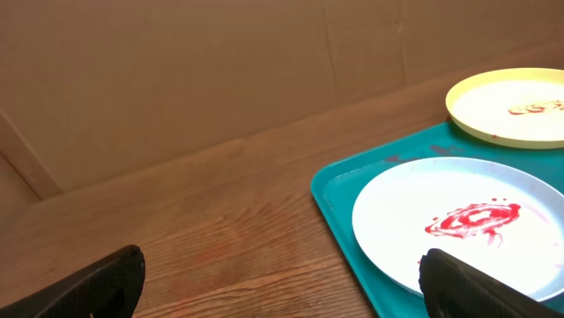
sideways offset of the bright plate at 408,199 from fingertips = Right by 14 centimeters
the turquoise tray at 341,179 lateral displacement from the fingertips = Right by 8 centimeters
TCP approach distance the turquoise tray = 27 centimeters
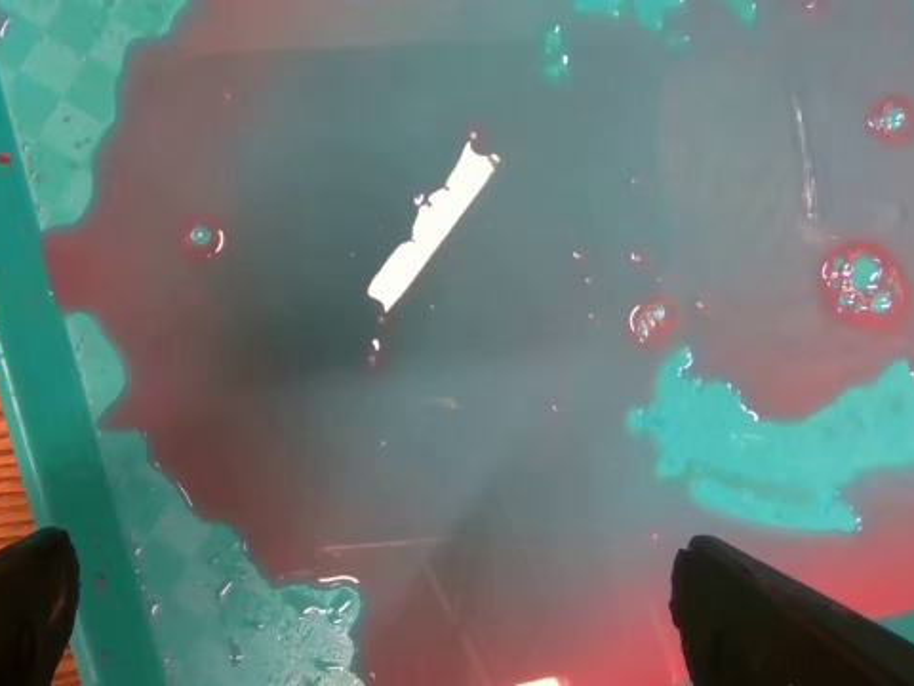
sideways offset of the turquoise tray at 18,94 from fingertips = Left by 9 centimeters
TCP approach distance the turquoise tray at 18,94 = 10 centimeters
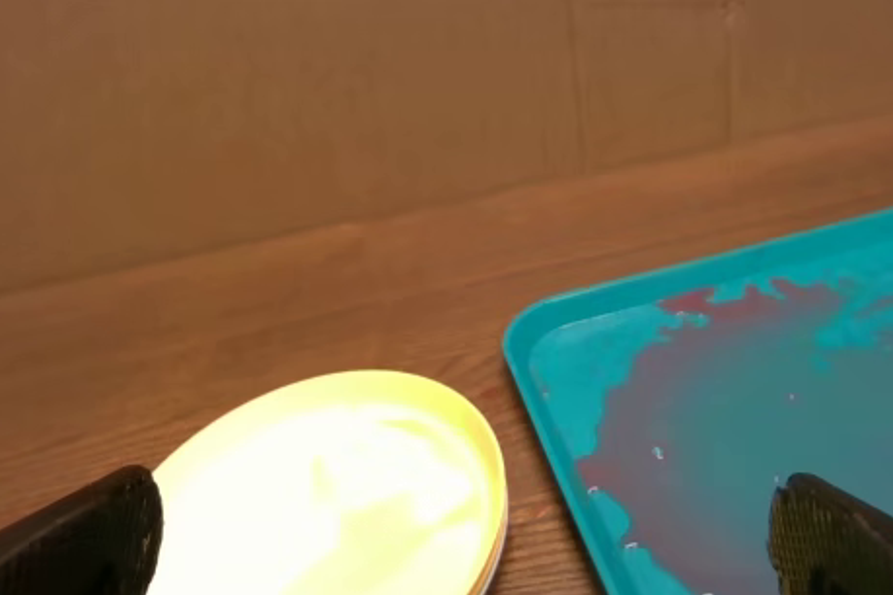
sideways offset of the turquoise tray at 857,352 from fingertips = Right by 21 centimeters
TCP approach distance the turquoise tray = 22 centimeters
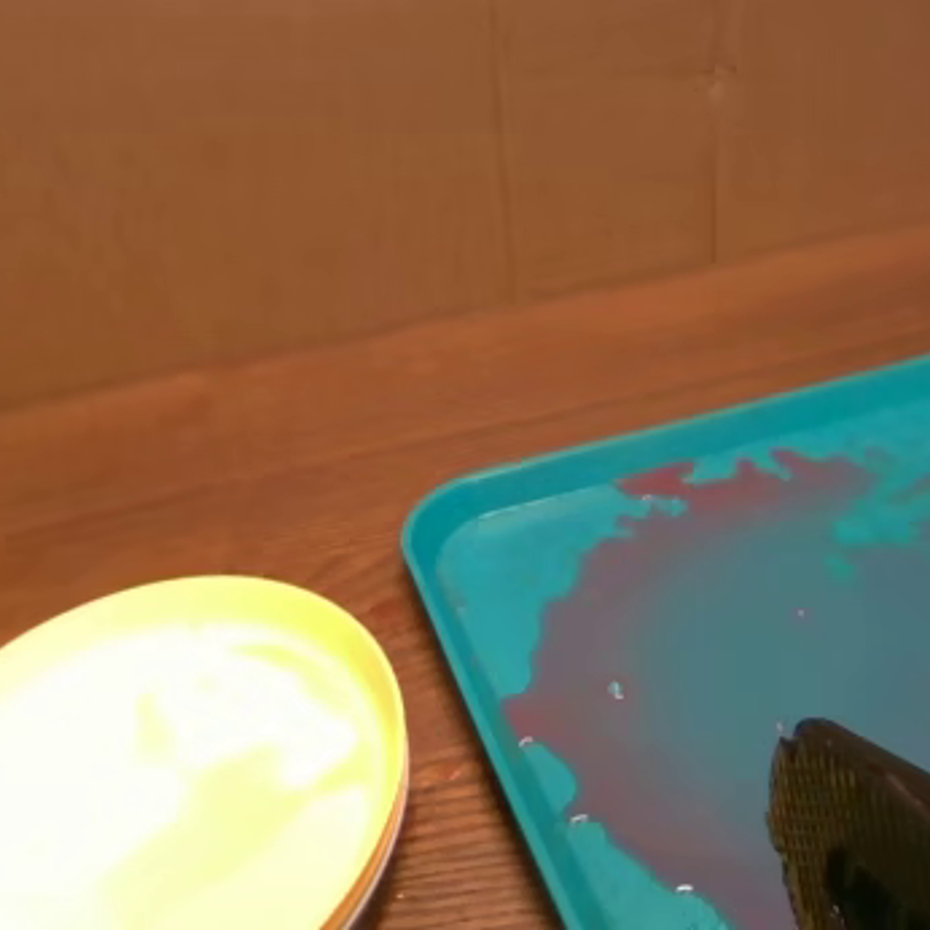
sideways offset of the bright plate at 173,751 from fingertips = Left by 6 centimeters
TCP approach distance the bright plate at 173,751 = 16 centimeters
